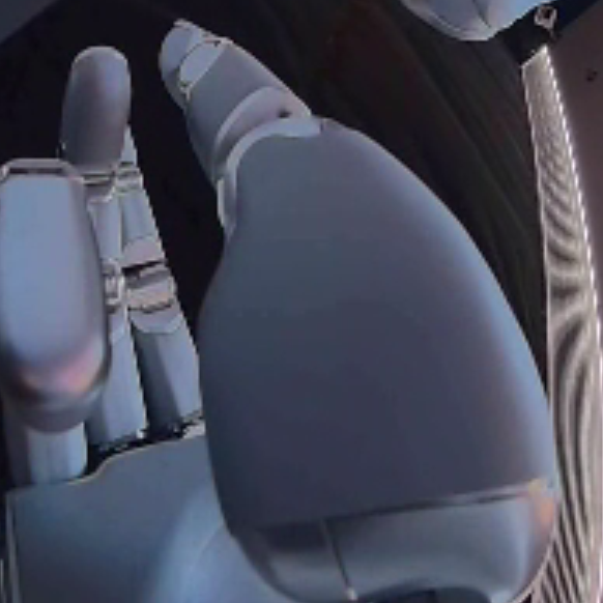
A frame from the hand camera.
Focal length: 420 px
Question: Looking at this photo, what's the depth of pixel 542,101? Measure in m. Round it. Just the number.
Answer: 2.2

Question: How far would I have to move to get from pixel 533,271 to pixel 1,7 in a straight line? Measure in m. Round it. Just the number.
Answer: 1.8

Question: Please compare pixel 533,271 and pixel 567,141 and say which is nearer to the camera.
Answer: pixel 533,271

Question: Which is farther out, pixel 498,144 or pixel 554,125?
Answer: pixel 554,125

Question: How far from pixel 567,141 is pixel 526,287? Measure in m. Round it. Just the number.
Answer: 0.9

